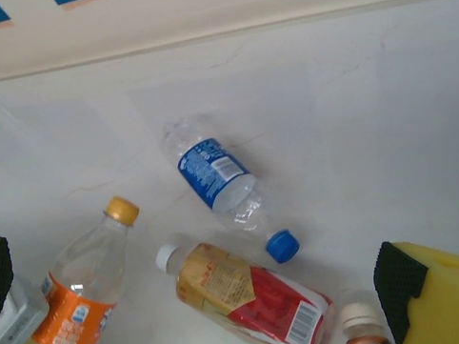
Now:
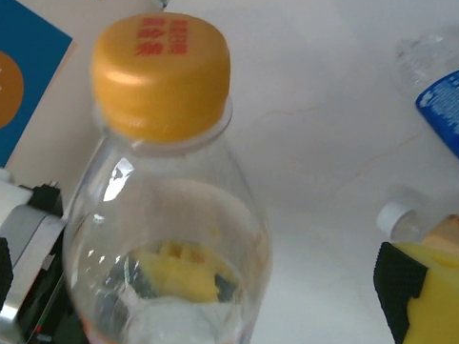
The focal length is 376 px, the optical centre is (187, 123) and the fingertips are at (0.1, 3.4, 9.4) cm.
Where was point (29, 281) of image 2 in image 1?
out of view
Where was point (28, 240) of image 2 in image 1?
out of view
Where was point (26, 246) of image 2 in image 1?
out of view
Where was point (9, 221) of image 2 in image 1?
out of view
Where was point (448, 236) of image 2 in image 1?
[197, 258]
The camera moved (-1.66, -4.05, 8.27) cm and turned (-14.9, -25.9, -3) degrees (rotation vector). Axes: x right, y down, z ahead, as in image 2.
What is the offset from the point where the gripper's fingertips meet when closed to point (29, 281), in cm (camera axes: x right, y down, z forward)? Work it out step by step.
Same point in image 1: out of view, so can't triangulate
Depth ≈ 13.5 cm
Right of the camera = (x - centre x) × depth / focal length = (29 - 187) × 13.5 / 376 = -5.7 cm
Down from the camera = (y - centre y) × depth / focal length = (281 - 123) × 13.5 / 376 = 5.7 cm
From the fingertips = (right, down, depth) - fingertips = (-5.7, 5.7, 13.5) - (0.1, 3.4, 9.4) = (-5.8, 2.3, 4.1) cm
Between the fingers? no
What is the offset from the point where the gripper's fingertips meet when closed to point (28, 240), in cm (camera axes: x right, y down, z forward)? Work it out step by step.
Same point in image 1: out of view, so can't triangulate
Depth ≈ 14.3 cm
Right of the camera = (x - centre x) × depth / focal length = (28 - 187) × 14.3 / 376 = -6.0 cm
Down from the camera = (y - centre y) × depth / focal length = (240 - 123) × 14.3 / 376 = 4.4 cm
From the fingertips = (right, down, depth) - fingertips = (-6.0, 4.4, 14.3) - (0.1, 3.4, 9.4) = (-6.1, 1.0, 4.9) cm
Between the fingers? no
